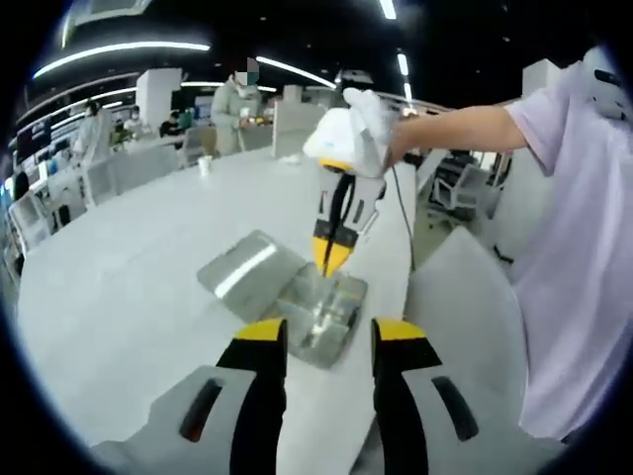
Question: Of the two, pixel (x=291, y=316) and pixel (x=244, y=363), which one is farther back?
a) pixel (x=291, y=316)
b) pixel (x=244, y=363)
Answer: a

Question: Quick one: depth of pixel (x=463, y=291)?
a) 4in
b) 7in
c) 17in
d) 11in
Answer: d

Question: Pixel (x=314, y=71) is how far from pixel (x=463, y=291)?
a) 344in
b) 725in
c) 237in
d) 499in
Answer: c

Question: How much farther away does pixel (x=314, y=71) sit than pixel (x=254, y=364)?
a) 173in
b) 267in
Answer: a

Question: Pixel (x=421, y=251) — depth?
a) 105in
b) 75in
c) 207in
d) 147in
Answer: b

